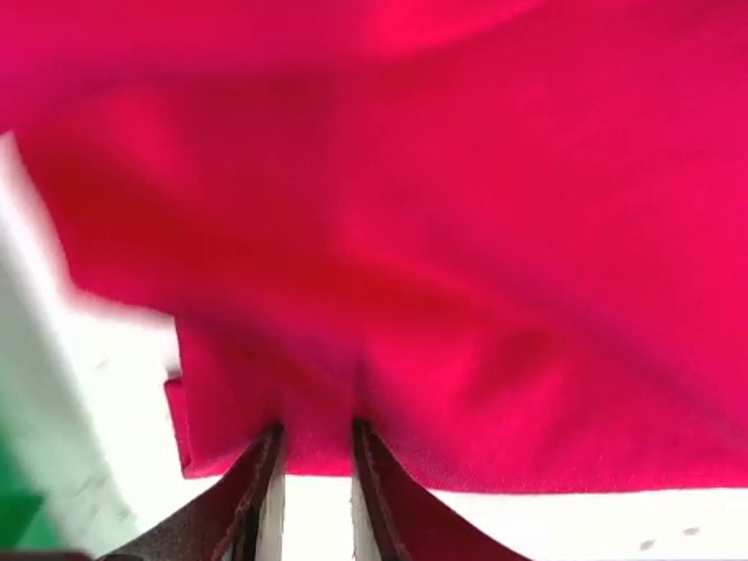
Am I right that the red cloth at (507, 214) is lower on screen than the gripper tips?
no
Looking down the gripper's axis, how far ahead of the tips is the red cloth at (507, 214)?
about 1.8cm
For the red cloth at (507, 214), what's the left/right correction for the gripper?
right 3.7cm
